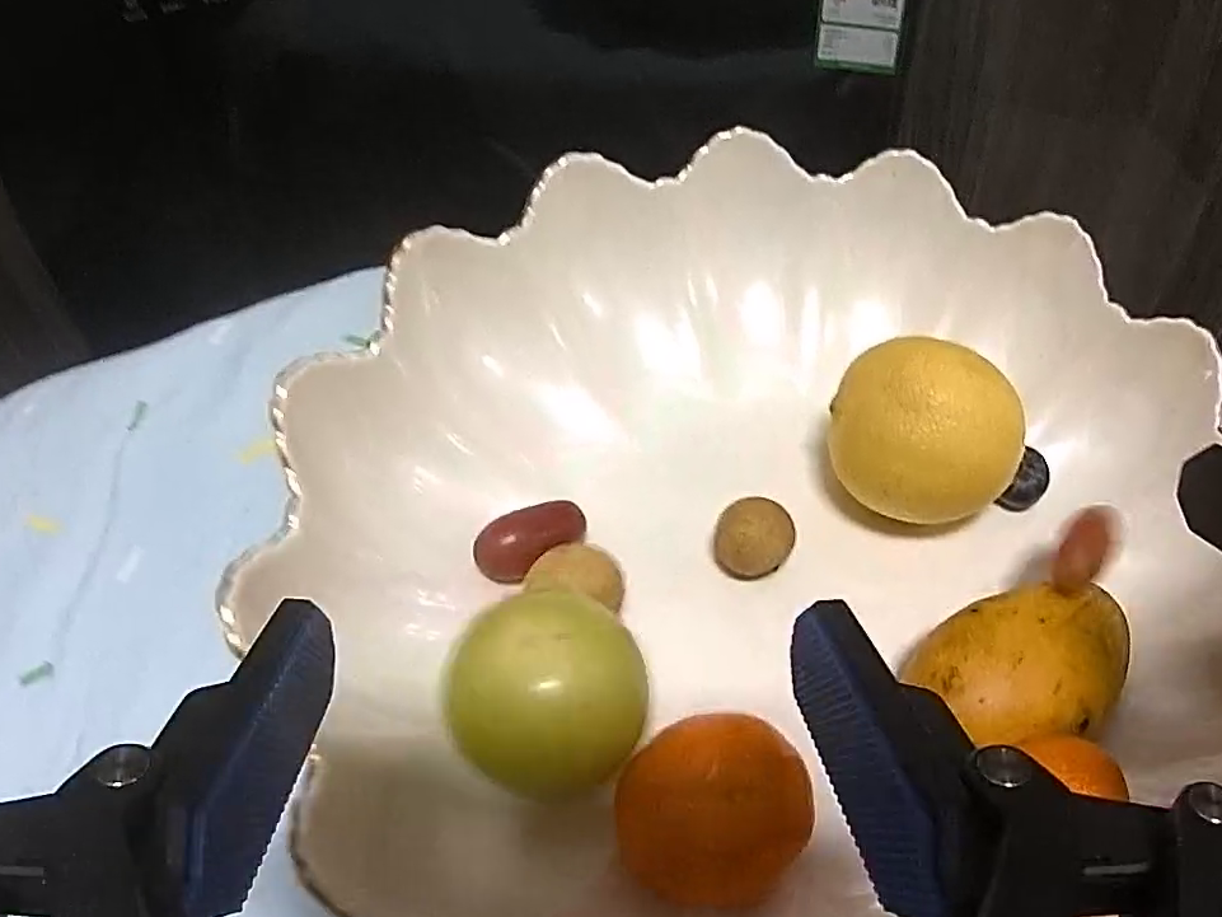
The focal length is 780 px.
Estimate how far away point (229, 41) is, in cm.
37.5
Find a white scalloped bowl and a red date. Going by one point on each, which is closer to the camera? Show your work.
White scalloped bowl: at (637, 355), depth ≈ 26.2 cm
Red date: at (518, 539), depth ≈ 21.5 cm
Compare the depths: 21.5 < 26.2
Closer: red date
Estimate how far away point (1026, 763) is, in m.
0.071
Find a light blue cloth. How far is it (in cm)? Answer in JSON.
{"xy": [9, 613], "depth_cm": 22.5}
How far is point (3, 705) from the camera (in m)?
0.201
